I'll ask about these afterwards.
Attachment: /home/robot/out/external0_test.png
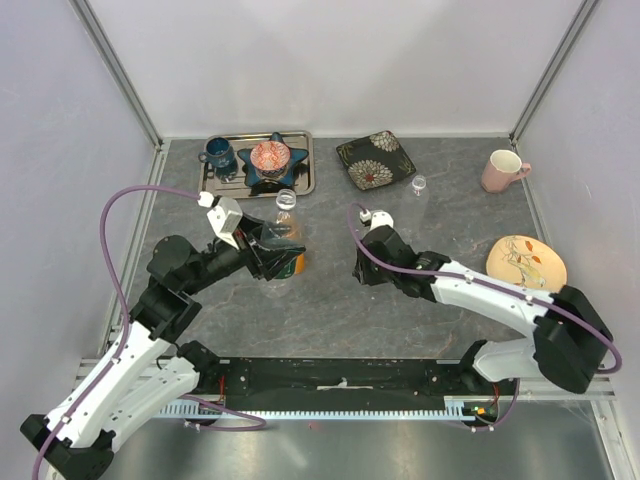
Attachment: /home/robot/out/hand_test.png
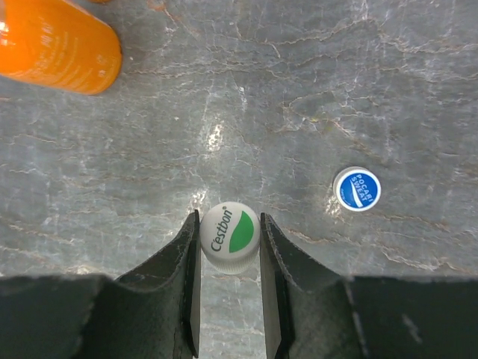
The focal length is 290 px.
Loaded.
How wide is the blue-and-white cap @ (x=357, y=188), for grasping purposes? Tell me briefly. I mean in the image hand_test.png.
roughly 0.031 m
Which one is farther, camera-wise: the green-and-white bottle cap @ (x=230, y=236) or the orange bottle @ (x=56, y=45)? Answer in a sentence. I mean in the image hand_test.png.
It would be the orange bottle.
